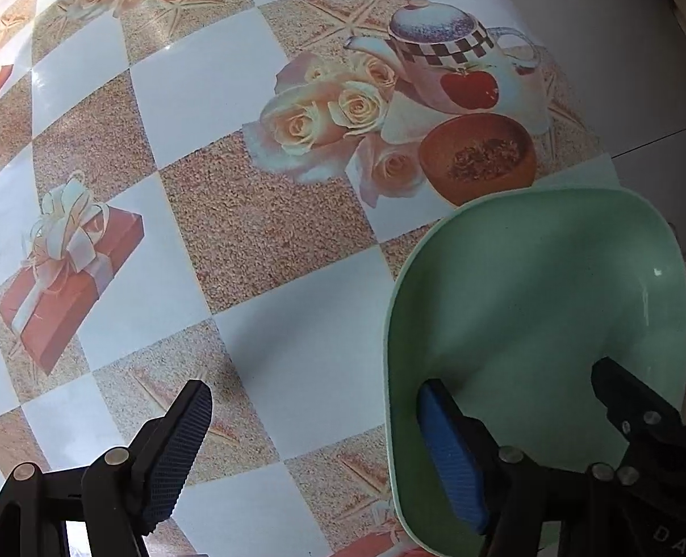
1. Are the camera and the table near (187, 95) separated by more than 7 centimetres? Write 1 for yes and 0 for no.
1
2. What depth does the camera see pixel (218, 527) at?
approx. 11.6 centimetres
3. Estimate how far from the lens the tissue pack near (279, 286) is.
no tissue pack in view
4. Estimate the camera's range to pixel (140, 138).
approx. 11.7 centimetres
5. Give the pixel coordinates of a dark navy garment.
no dark navy garment in this image
